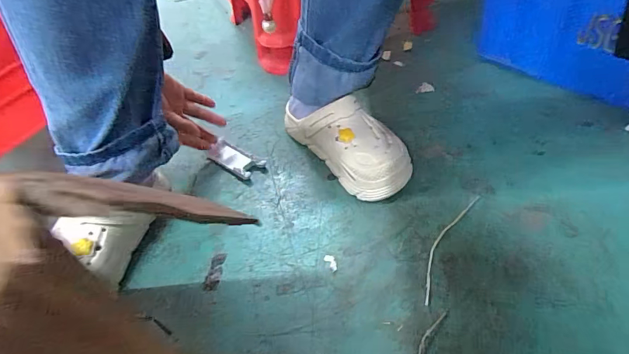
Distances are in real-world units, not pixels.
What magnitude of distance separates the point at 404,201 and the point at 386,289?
0.130 meters

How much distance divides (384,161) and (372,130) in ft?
0.224

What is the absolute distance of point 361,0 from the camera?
0.425 m

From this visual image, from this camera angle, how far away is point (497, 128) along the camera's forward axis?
59.7cm

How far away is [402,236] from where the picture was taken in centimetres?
45.5

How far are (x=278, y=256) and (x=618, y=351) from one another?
1.127 ft

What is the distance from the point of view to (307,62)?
48.6cm

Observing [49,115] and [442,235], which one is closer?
[49,115]

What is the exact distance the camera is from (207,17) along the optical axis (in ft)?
3.482

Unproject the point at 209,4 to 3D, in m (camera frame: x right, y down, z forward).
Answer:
(-0.283, -0.469, 1.085)

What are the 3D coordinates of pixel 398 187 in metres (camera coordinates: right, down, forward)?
(0.105, 0.013, 0.479)

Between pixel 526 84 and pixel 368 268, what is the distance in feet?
1.492

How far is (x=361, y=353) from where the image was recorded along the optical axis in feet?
1.207

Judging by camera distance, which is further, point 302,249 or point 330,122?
point 330,122

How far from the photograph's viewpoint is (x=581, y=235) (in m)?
0.432

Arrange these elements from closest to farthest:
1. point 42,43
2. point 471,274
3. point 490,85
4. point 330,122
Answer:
1. point 42,43
2. point 471,274
3. point 330,122
4. point 490,85

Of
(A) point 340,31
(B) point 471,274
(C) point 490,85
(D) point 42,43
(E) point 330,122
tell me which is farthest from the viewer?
(C) point 490,85

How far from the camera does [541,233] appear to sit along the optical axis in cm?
43.9

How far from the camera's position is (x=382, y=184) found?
0.467 metres

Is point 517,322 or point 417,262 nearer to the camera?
point 517,322

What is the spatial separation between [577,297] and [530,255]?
0.060 m

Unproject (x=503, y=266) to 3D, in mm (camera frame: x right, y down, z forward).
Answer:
(207, 98, 414)

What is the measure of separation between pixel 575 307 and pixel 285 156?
403mm
